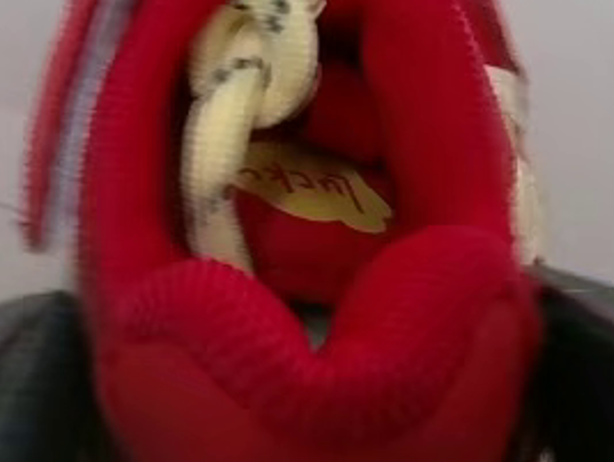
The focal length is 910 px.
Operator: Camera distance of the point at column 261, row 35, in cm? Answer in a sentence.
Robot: The camera is separated from the point at column 261, row 35 by 9.1 centimetres.
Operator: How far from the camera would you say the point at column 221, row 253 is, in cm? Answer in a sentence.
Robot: The camera is separated from the point at column 221, row 253 by 8.9 centimetres.
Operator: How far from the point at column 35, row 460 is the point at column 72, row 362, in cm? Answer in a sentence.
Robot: From the point at column 72, row 362 to the point at column 35, row 460 it is 1.5 centimetres.
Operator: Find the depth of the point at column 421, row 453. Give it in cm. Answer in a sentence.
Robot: The camera is separated from the point at column 421, row 453 by 7.0 centimetres.
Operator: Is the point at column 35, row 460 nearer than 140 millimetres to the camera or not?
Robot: Yes.
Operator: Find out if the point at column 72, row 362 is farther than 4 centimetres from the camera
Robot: Yes.
